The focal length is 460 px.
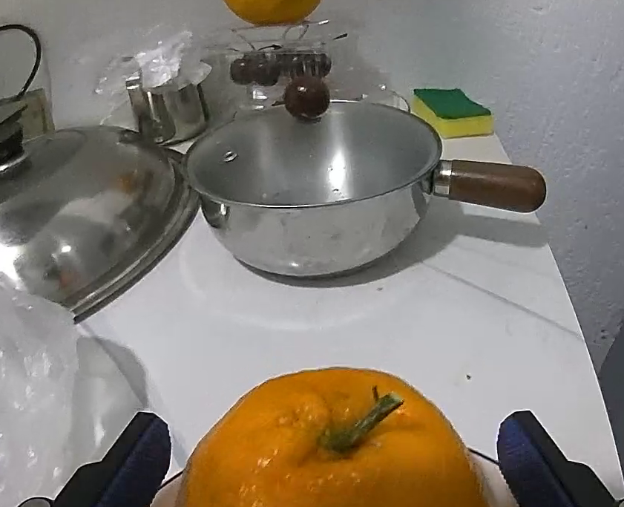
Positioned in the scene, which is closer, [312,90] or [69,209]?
[312,90]

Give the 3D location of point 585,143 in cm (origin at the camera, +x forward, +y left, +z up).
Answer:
(50.9, -35.3, 15.0)

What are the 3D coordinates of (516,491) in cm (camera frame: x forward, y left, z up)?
(9.2, -4.9, -5.7)

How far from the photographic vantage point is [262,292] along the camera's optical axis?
0.282m

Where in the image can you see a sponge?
[452, 108]

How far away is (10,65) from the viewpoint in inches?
21.61

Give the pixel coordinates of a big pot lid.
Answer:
(58, 219)

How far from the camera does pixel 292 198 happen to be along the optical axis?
31.8 centimetres

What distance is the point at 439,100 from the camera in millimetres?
477

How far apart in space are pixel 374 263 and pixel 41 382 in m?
0.205

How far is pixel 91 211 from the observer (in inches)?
12.33

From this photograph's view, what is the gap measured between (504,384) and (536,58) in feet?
1.402

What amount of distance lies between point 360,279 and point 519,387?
11.8 centimetres

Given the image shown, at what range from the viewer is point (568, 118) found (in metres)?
0.496

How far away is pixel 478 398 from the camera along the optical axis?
20.6cm

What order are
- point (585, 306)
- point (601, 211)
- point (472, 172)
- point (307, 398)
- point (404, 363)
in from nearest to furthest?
1. point (307, 398)
2. point (404, 363)
3. point (472, 172)
4. point (601, 211)
5. point (585, 306)

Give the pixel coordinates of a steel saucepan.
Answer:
(318, 204)

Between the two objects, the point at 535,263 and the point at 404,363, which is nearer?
the point at 404,363

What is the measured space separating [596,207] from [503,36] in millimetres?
280

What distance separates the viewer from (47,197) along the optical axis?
304 millimetres
